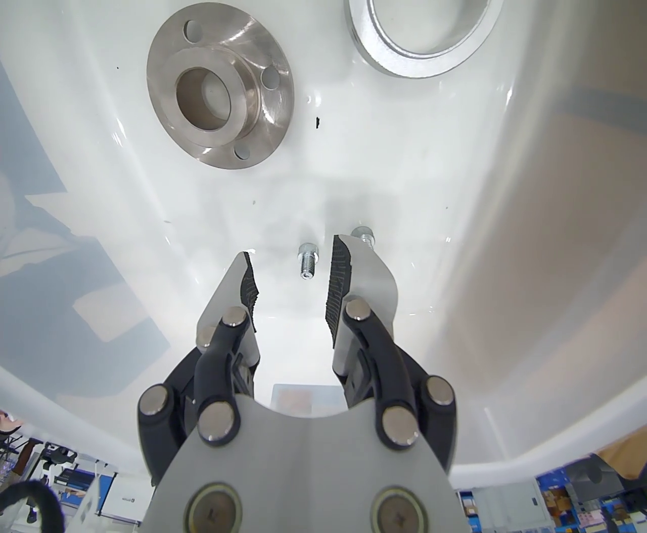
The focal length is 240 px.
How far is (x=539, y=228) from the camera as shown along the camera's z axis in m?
0.10

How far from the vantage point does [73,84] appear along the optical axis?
96 millimetres

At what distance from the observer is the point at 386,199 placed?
124mm

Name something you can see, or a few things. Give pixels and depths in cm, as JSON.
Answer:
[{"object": "white tray", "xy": [505, 192], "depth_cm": 11.3}, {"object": "small bolt", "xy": [308, 261], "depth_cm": 14.1}]

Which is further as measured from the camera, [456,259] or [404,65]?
[456,259]

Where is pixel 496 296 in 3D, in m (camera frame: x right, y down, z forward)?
(0.098, 0.020, 0.123)

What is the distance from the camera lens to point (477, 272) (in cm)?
13.8

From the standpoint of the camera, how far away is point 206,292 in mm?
179

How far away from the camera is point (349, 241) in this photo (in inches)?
4.51

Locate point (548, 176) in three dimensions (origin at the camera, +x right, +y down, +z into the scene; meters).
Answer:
(0.097, -0.033, 0.091)

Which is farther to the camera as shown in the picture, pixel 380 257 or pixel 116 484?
pixel 116 484

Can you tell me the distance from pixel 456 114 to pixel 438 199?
4.0 centimetres

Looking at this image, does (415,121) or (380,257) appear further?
(380,257)

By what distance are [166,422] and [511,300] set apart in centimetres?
14.4

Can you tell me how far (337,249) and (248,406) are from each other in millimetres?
74

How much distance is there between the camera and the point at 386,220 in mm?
132

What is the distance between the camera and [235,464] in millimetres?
51

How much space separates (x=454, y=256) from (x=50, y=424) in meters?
0.20
